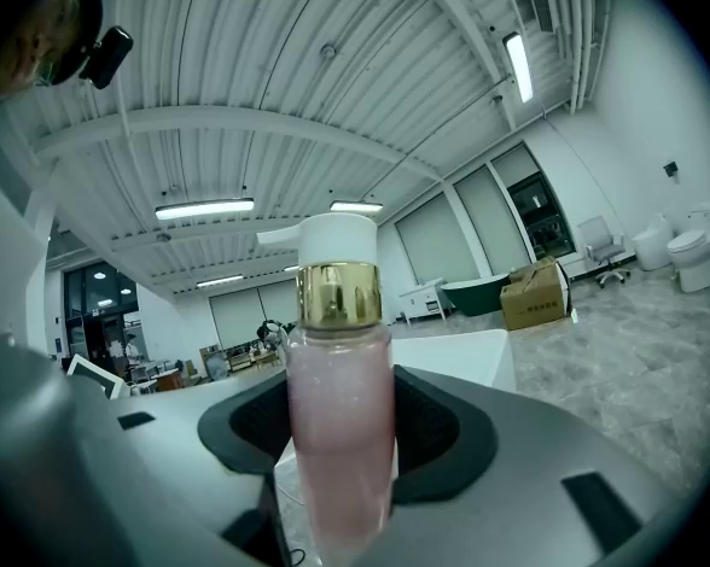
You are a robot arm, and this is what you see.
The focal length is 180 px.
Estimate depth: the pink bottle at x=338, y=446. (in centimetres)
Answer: 6.5 cm
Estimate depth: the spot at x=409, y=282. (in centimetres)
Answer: 465.4 cm
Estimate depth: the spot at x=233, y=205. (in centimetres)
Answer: 181.5 cm
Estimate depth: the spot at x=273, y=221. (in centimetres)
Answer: 299.4 cm
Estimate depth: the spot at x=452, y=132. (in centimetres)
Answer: 214.8 cm
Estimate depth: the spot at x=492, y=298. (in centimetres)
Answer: 269.3 cm
